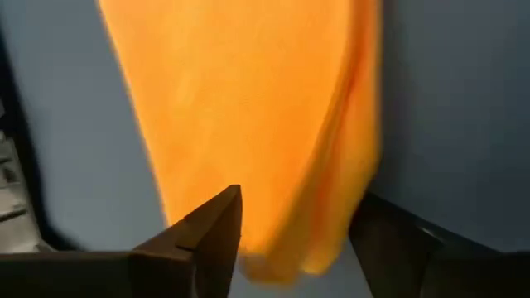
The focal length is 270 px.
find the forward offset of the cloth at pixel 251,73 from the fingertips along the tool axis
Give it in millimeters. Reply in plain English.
About 20 mm.
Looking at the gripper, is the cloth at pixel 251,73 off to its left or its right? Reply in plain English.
Looks like left.
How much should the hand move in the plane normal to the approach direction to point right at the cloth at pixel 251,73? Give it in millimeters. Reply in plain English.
It's 17 mm to the left and 48 mm up.
